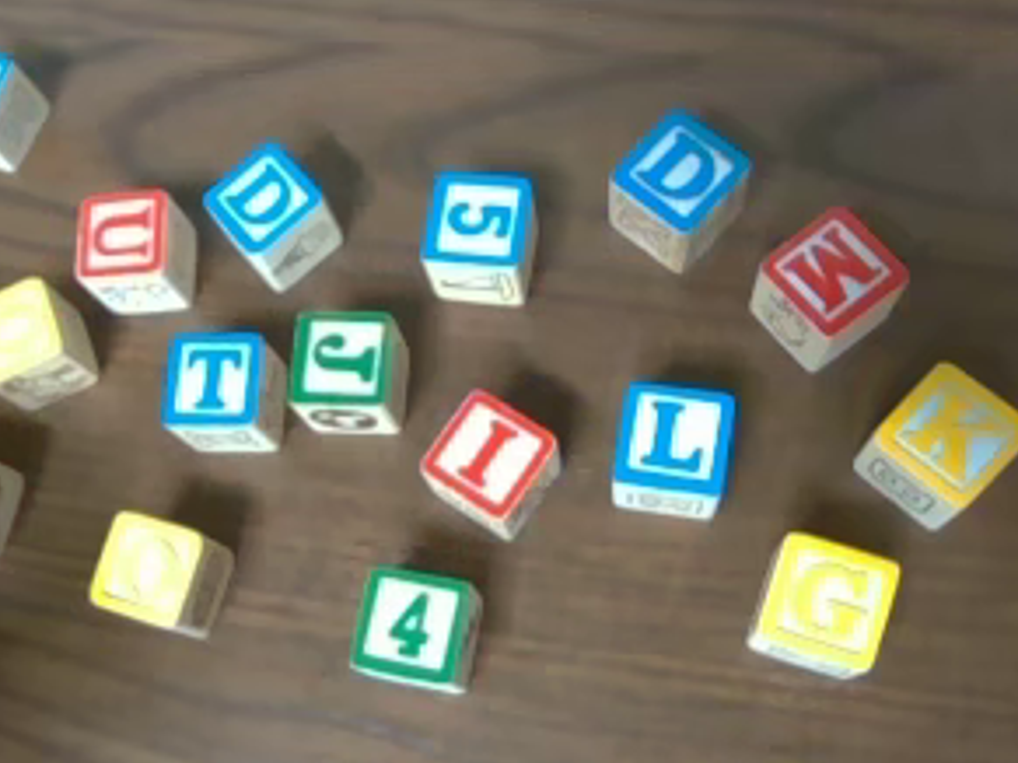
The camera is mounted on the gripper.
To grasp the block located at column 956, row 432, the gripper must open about 3.8 cm.
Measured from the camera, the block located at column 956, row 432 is 30.1 cm away.
